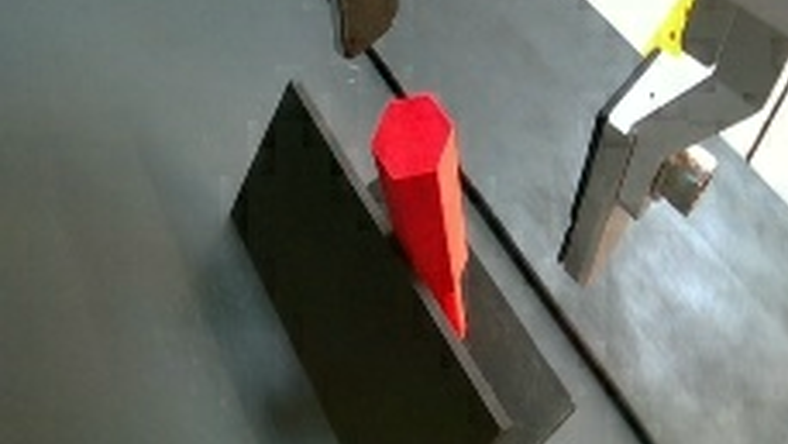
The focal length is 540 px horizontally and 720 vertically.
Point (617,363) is 15 mm above the work surface.
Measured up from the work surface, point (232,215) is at 0 mm.
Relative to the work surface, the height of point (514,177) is 30 mm.
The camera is 116 mm above the work surface.
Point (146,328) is 0 mm above the work surface.
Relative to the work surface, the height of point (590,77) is 107 mm.
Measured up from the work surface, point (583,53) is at 115 mm.
